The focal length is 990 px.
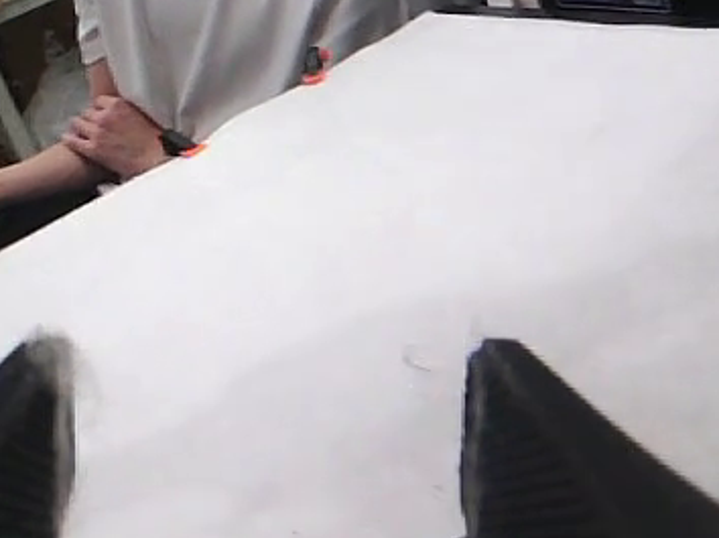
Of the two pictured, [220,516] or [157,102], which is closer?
[220,516]

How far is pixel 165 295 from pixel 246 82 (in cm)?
44.8

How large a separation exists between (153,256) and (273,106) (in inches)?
8.70

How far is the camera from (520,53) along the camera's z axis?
0.727m

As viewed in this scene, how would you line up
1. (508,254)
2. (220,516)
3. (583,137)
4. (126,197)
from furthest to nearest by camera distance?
(126,197) > (583,137) > (508,254) > (220,516)

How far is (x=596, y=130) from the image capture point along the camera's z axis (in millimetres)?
588

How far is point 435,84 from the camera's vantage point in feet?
2.397

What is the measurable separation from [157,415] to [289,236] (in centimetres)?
15.5

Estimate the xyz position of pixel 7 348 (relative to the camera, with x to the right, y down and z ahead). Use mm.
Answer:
(-210, 48, 588)

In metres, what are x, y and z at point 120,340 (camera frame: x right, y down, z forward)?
(-0.133, 0.040, 0.552)

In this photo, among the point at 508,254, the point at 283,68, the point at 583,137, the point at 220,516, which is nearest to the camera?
the point at 220,516

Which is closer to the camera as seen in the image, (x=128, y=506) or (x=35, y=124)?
(x=128, y=506)

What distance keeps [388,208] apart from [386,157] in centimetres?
7.1

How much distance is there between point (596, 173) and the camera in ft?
1.789

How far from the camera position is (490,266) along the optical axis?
1.641 ft

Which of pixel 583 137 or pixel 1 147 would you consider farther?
pixel 1 147

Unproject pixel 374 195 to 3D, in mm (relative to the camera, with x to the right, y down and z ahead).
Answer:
(9, -44, 607)

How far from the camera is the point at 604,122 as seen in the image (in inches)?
23.34

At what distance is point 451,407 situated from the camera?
0.421 metres

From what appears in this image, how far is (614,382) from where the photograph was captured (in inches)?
15.93

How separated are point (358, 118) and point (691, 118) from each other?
0.242 m

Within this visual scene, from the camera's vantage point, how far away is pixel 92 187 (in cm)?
106.5

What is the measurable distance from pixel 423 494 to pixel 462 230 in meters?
0.190
